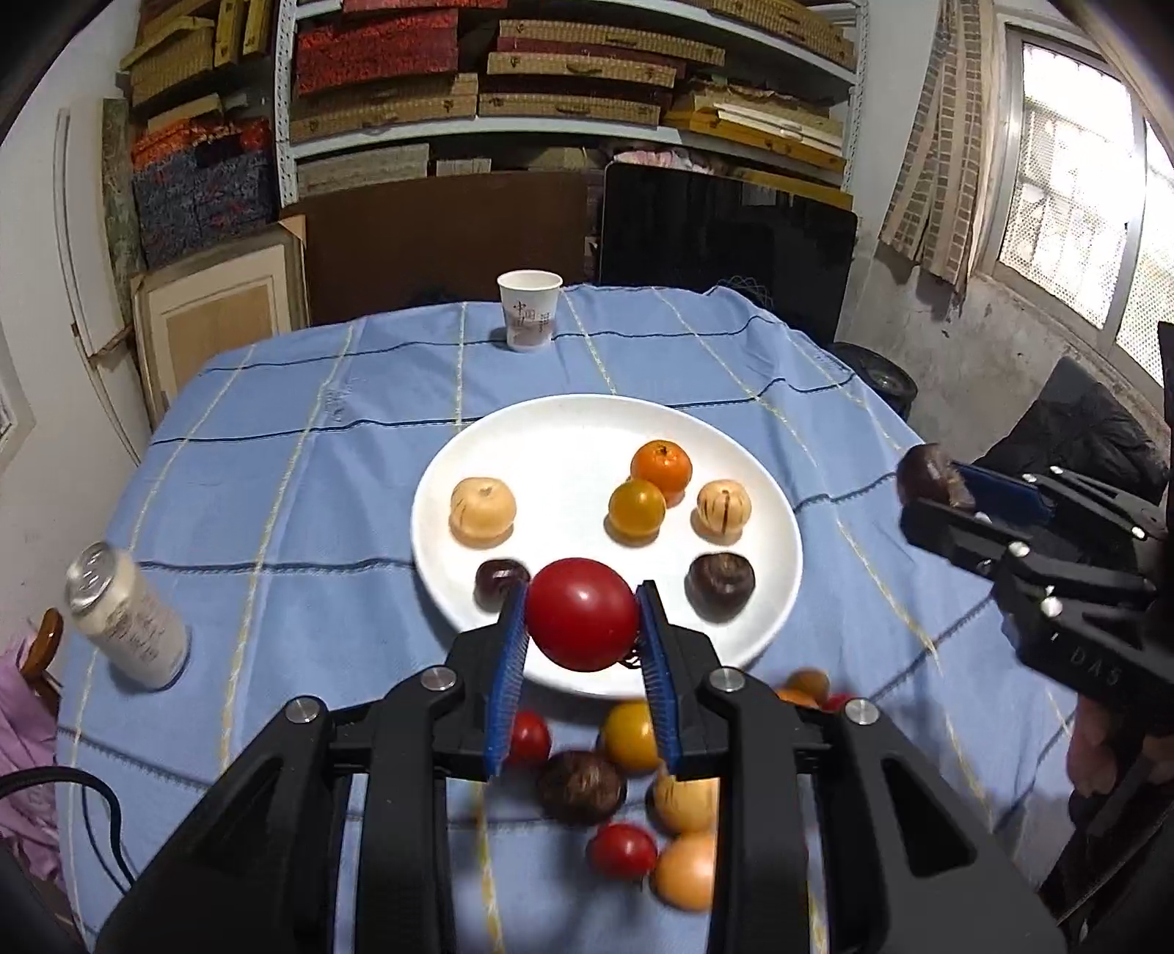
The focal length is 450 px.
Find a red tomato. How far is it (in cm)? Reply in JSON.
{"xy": [582, 613], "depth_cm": 10.1}
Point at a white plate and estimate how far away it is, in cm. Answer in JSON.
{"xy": [558, 434], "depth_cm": 36.5}
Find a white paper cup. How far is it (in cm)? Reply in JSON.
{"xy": [529, 309], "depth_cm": 46.9}
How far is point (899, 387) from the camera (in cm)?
122.7
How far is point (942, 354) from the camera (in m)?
1.140
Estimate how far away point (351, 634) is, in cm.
24.0
